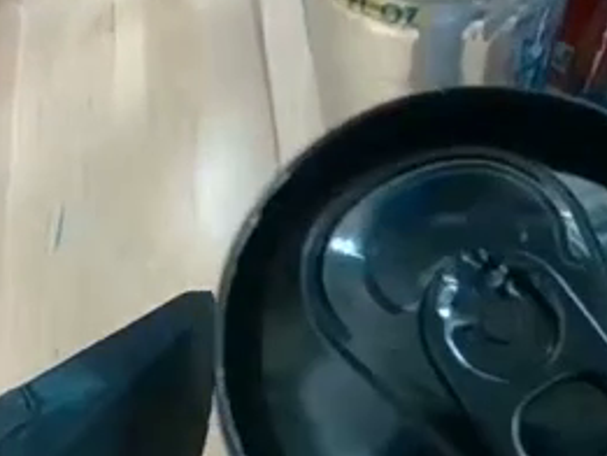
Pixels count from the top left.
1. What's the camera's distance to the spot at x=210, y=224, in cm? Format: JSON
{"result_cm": 30.9}
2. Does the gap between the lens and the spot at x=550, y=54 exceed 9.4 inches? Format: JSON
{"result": false}
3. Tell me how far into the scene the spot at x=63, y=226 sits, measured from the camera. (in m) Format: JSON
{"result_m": 0.316}
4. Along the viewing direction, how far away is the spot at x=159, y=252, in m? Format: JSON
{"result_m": 0.306}
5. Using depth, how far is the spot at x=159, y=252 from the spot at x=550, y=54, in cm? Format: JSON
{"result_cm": 19.7}
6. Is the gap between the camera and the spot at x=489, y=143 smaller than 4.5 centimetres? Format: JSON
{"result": false}
